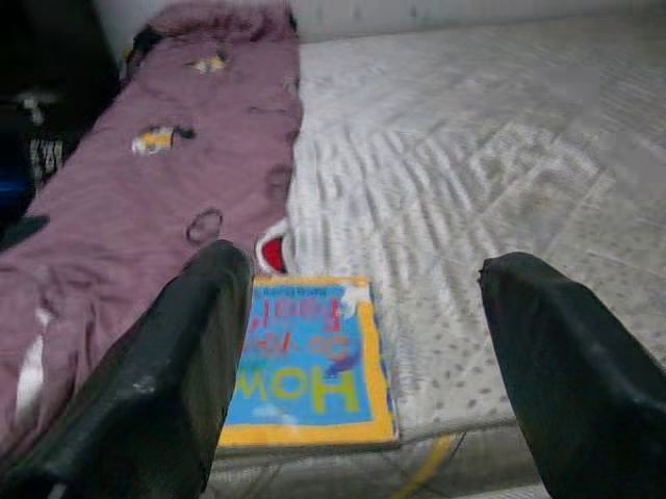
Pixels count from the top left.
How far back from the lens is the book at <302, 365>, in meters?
0.381m

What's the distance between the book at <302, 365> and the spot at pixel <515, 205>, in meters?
0.374m

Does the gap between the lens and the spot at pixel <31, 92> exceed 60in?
No

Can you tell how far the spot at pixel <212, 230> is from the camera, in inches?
20.8in

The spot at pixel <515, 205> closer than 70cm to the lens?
Yes

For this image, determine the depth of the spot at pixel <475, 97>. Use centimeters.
89.1cm

